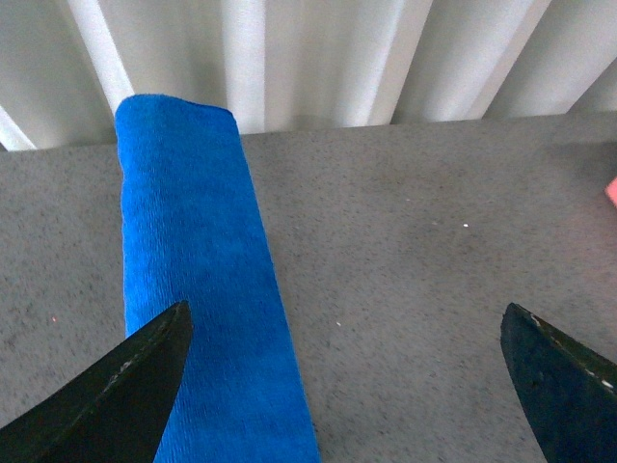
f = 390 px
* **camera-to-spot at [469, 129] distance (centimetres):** 61.7
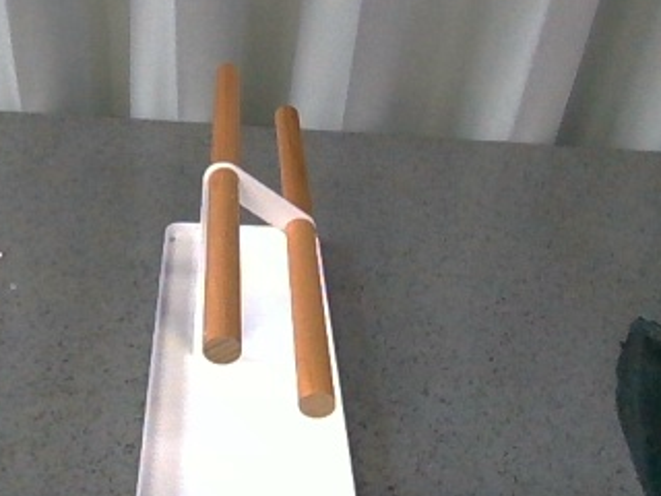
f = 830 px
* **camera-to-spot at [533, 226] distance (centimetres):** 67.2
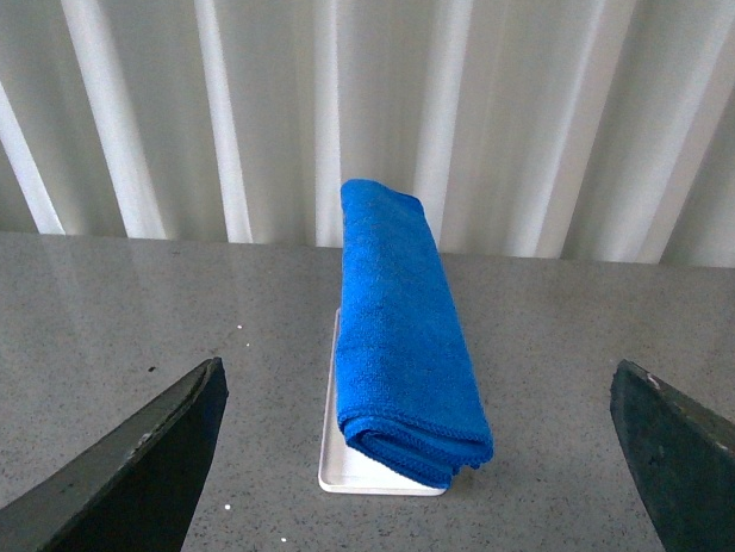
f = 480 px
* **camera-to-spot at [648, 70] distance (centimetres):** 60.3
